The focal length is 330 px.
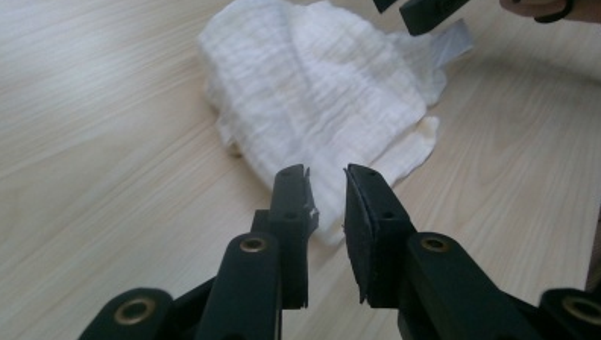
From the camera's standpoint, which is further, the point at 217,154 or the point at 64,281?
the point at 217,154

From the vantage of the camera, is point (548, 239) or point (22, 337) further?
point (548, 239)

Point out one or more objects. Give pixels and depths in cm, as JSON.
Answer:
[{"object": "white cloth", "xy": [322, 88], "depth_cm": 20.2}]

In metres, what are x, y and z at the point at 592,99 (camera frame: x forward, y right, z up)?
(0.296, 0.260, 0.063)

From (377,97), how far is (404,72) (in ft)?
0.113

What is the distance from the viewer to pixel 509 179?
222 mm

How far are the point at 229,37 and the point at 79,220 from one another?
122mm

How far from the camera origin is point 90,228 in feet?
0.512

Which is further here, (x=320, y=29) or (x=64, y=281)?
(x=320, y=29)

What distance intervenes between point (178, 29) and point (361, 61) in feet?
0.474

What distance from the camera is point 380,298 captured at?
77 millimetres

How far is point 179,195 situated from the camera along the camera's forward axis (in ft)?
0.572

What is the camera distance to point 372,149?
8.00 inches

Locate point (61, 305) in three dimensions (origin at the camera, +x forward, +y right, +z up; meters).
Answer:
(0.136, -0.101, -0.057)

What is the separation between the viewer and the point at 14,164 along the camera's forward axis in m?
0.168

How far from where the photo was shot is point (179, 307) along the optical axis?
0.062 metres

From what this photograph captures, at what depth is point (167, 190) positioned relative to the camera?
17.5cm

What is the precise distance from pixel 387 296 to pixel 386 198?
2.4 centimetres
